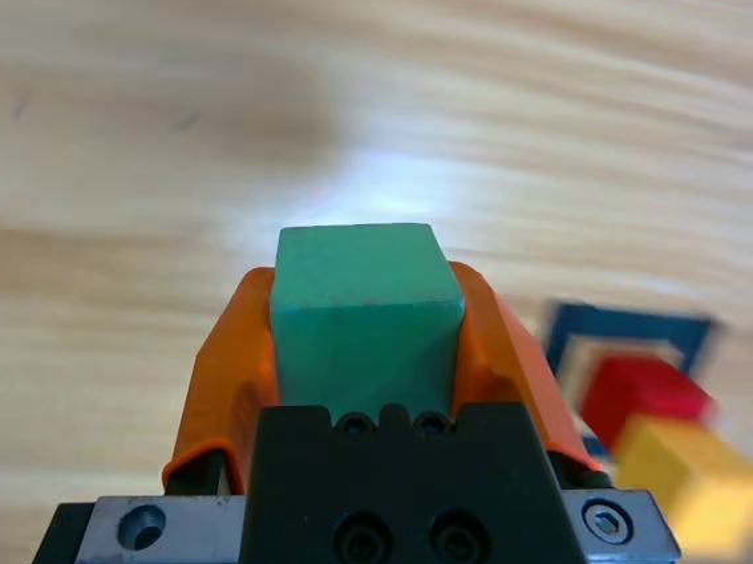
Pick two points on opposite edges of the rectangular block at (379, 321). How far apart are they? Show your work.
True span ≈ 4.1 cm
Edge pixels: (271, 325), (462, 318)
Span in the image = √((462 - 271)² + (325 - 318)²) = 191 px
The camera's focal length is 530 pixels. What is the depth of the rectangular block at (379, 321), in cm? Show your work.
Distance = focal length · true span / span in the image = 530 · 4.1 / 191 = 11.4 cm
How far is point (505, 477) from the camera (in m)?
0.069
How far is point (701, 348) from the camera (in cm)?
28.9
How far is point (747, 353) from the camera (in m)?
0.293
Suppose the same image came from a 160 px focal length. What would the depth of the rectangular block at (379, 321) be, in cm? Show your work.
Distance = focal length · true span / span in the image = 160 · 4.1 / 191 = 3.4 cm
